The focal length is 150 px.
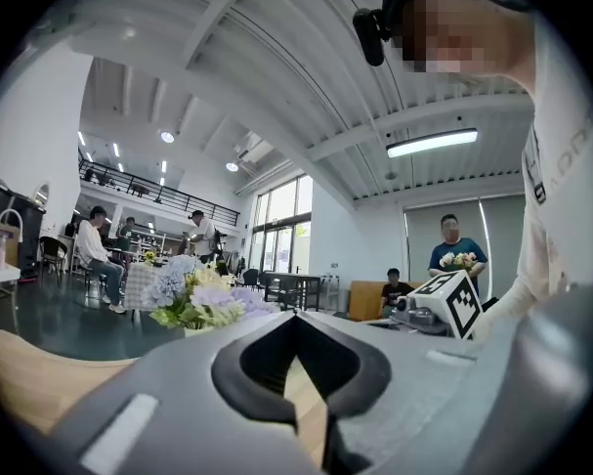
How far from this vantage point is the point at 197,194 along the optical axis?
5488 millimetres

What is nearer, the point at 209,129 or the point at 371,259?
the point at 371,259

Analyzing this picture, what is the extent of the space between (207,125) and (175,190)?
289.9 cm

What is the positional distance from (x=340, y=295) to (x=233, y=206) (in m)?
5.993

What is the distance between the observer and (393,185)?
258.1cm

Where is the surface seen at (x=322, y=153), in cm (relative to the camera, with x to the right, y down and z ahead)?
(36.2, -113.6, 183.3)

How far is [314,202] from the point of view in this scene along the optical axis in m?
4.164

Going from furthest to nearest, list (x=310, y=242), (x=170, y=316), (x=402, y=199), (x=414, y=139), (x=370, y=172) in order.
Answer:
1. (x=310, y=242)
2. (x=402, y=199)
3. (x=370, y=172)
4. (x=414, y=139)
5. (x=170, y=316)

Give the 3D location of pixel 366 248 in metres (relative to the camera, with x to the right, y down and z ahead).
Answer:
(1.542, 0.246, 3.063)

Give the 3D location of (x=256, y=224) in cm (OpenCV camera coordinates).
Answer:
(-162.3, -53.7, 583.0)

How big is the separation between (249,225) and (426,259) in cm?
564.1

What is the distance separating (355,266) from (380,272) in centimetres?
55.9

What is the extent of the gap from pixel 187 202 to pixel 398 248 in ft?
23.898

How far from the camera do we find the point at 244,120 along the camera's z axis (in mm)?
1293

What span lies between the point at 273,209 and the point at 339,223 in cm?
277.0

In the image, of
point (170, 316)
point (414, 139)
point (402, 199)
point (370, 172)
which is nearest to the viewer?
point (170, 316)

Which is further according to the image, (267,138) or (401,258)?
(401,258)

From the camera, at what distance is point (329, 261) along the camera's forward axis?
3.517 metres

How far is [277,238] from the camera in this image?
4.982 m

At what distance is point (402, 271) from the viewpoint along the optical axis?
2.528 m

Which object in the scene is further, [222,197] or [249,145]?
[222,197]

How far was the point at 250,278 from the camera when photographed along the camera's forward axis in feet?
10.840

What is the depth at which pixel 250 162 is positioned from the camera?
17.972 feet
